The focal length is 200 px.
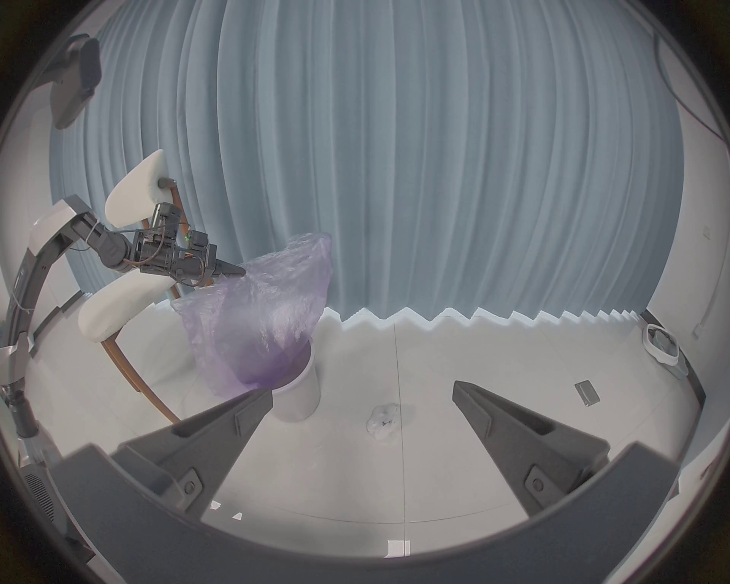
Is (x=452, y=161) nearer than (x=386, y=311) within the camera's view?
Yes

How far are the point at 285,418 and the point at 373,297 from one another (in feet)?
1.84

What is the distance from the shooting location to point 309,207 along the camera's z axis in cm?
67.6

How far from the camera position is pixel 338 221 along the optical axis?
626 millimetres

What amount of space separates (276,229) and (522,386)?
108.4 centimetres

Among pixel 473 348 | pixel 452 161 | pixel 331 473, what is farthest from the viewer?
pixel 473 348

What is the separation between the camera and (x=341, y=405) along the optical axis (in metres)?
0.56

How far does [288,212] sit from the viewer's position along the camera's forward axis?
0.64 meters

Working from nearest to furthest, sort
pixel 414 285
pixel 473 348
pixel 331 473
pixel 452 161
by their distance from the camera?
pixel 331 473 → pixel 452 161 → pixel 473 348 → pixel 414 285

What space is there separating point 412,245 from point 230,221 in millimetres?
758

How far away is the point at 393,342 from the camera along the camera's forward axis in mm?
761

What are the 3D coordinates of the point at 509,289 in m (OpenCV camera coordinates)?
(0.644, -0.018, 0.748)

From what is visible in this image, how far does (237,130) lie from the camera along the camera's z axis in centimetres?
47.4

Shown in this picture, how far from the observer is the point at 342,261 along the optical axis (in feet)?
2.32

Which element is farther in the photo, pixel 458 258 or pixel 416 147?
pixel 458 258

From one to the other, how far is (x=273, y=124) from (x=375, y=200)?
417 millimetres

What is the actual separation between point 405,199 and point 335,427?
753 millimetres

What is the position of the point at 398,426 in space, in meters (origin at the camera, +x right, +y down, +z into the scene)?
(0.098, 0.379, 0.489)

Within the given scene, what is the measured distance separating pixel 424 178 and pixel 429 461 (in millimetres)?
853

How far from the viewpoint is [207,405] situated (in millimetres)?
532

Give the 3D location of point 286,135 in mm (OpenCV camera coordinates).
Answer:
(-249, -507, 500)

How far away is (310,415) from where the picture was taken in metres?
0.53
